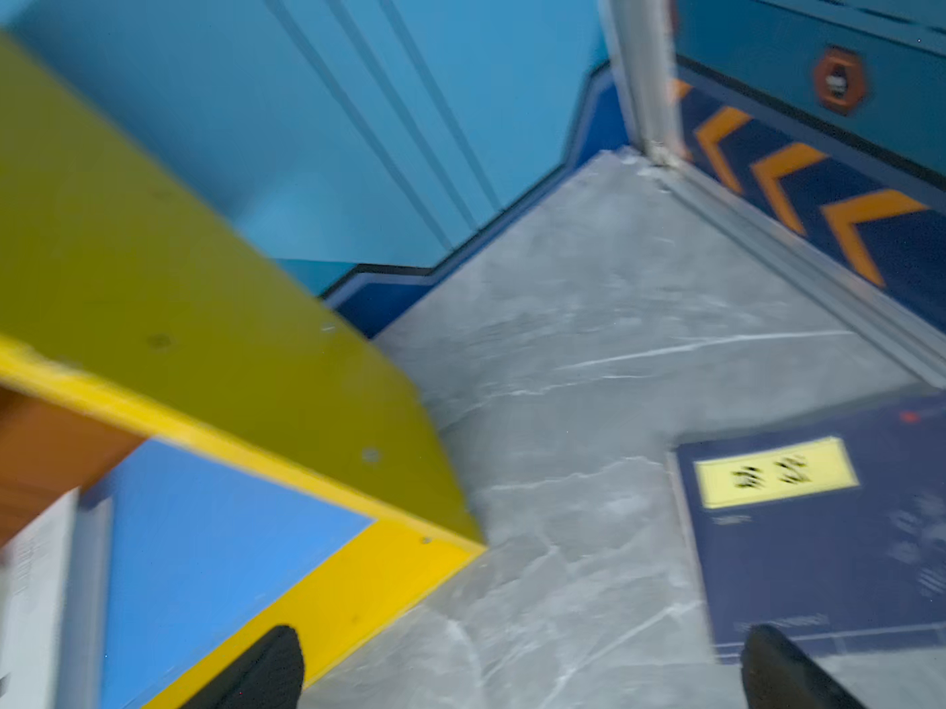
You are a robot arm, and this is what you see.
> Relative to where the hand is now, is the yellow label at column 805, row 468 left or right?
Right
> Teleop check — nudging the hand 3 inches forward, would it still be short of the yellow label at column 805, row 468?
Yes
> In 3D, how far are the fingertips from the navy book at column 872, row 535? Round it.
11 inches
